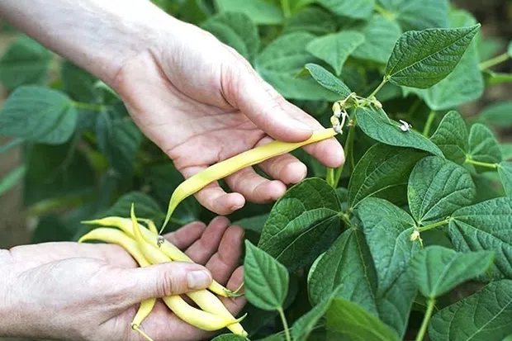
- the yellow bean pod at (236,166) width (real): 0.01 meters.
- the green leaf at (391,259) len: 0.08 meters.
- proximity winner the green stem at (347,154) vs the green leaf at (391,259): The green leaf.
